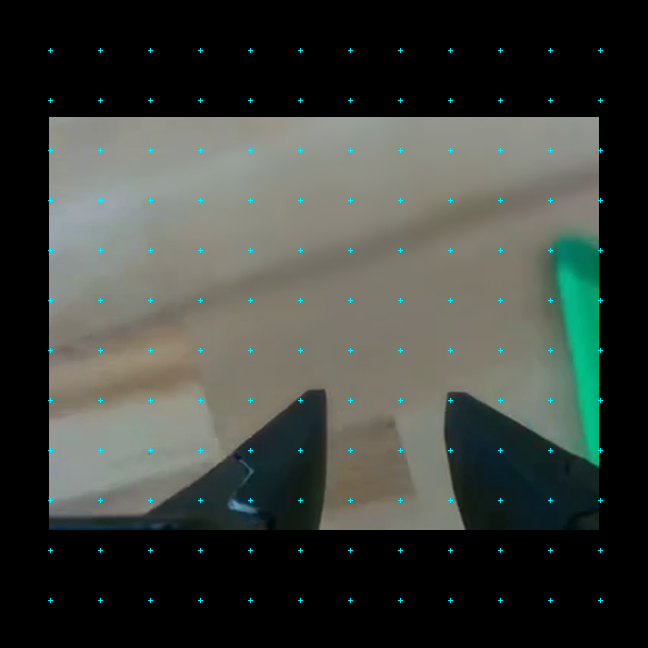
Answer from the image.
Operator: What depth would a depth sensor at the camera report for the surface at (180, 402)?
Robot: approx. 15.6 cm
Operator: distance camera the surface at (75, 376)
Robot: approx. 16.2 cm
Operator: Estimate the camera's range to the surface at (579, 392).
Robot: approx. 13.1 cm
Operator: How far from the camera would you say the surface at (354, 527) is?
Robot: approx. 14.7 cm
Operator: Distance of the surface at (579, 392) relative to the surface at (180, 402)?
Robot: approx. 11.7 cm
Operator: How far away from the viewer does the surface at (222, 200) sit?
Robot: approx. 15.1 cm
